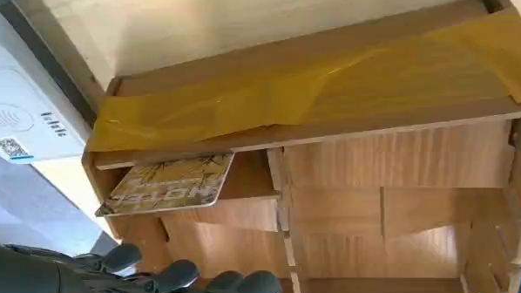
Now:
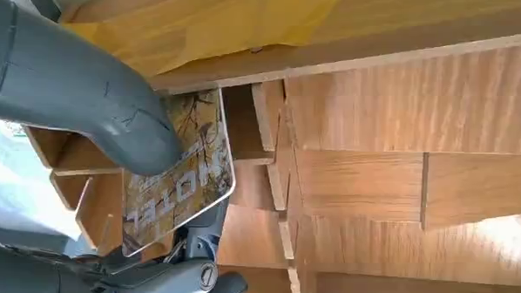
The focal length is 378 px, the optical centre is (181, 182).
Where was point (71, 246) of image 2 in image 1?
hidden
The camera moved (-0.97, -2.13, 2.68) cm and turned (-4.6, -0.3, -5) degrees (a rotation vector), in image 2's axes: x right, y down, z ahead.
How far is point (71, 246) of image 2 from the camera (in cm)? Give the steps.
Match in image 1: hidden, so can't triangulate
Depth ~ 332.5 cm
